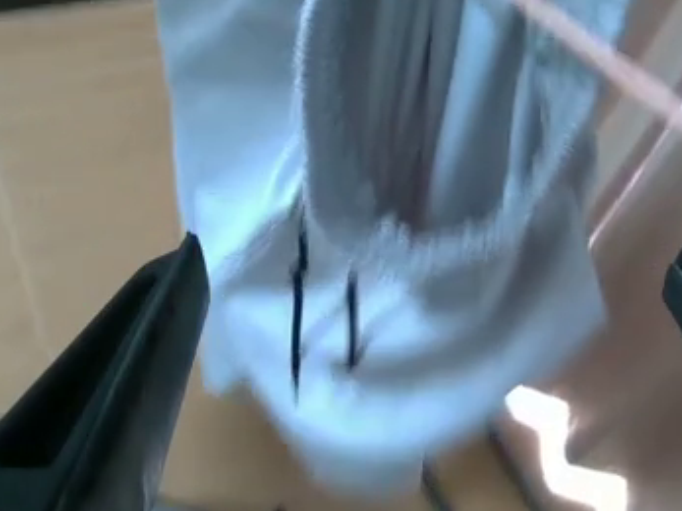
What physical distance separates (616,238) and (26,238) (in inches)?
42.36

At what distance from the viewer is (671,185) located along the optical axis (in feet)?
2.456

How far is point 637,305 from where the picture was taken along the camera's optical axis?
874mm

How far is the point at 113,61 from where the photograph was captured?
1581 mm

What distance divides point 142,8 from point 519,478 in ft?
4.781

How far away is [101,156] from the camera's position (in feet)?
4.649

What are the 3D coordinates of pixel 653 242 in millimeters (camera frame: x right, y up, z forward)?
(411, 17, 806)

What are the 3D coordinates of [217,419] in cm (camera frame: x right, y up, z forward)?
(-21.5, -28.8, 111.8)

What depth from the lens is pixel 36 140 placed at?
1427mm

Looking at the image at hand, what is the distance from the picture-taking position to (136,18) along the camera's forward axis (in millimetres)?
1674

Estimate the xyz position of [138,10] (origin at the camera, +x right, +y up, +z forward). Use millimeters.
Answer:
(-509, 619, 1696)

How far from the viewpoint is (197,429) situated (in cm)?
110.9

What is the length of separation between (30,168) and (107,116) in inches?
7.98

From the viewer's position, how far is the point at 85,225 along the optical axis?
1311mm

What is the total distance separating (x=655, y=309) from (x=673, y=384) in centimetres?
12.1

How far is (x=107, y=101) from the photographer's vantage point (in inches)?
59.42

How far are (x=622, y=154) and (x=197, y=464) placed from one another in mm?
820
